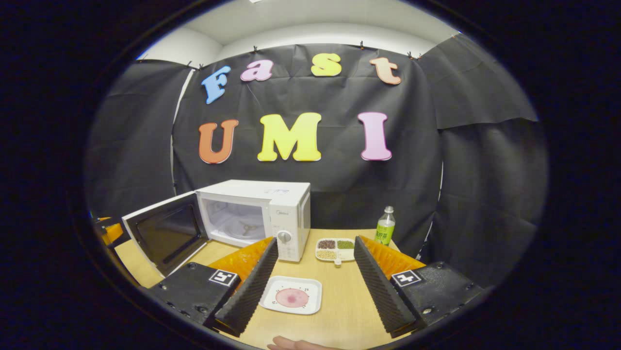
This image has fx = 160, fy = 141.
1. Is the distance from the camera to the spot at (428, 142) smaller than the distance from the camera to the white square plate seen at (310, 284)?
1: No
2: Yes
1
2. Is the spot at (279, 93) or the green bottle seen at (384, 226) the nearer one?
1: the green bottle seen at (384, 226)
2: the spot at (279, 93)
1
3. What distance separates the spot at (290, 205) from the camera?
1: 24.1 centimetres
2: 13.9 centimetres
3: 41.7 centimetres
3
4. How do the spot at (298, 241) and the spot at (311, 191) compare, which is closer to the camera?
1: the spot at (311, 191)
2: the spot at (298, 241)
2
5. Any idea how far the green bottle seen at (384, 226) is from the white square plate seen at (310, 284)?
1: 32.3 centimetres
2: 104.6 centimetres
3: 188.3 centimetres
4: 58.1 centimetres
1
